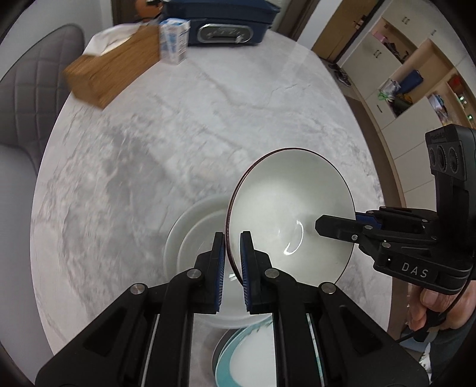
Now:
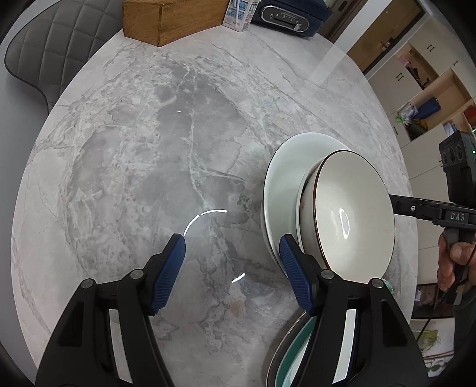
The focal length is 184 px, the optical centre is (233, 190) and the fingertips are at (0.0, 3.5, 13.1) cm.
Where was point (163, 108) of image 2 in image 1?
[109, 182]
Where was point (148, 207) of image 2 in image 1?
[113, 261]
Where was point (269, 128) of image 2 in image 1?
[193, 180]
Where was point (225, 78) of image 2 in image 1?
[155, 136]
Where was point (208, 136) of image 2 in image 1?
[142, 202]
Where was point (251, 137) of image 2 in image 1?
[176, 194]
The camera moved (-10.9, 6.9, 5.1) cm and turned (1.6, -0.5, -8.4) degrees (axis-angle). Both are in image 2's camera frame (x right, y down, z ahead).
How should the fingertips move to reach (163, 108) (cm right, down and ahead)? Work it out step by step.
In image 1: (109, 182)
Lens distortion: too large to triangulate
Estimated depth ≈ 20.7 cm
Right of the camera ≈ -9.0 cm
Down from the camera ≈ -10.4 cm
Offset = (right, down, depth) - fingertips = (-9.0, -10.4, 20.7) - (0.0, 3.5, 13.1) = (-9.0, -13.9, 7.6) cm
Would closing now pinch that exact spot? no
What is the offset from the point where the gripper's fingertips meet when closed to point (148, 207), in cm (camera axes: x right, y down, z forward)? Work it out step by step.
In image 1: (113, 261)
Lens distortion: too large to triangulate
Estimated depth ≈ 16.7 cm
Right of the camera ≈ -8.4 cm
Down from the camera ≈ 1.7 cm
Offset = (right, down, depth) - fingertips = (-8.4, 1.7, 16.7) - (0.0, 3.5, 13.1) = (-8.4, -1.8, 3.6) cm
Would closing now pinch that exact spot? no
